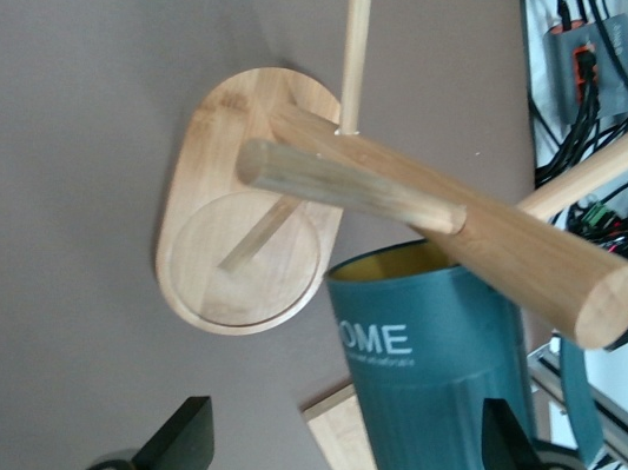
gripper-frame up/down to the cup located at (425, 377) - 1.7 cm up.
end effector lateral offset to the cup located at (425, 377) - 2.8 cm to the right.
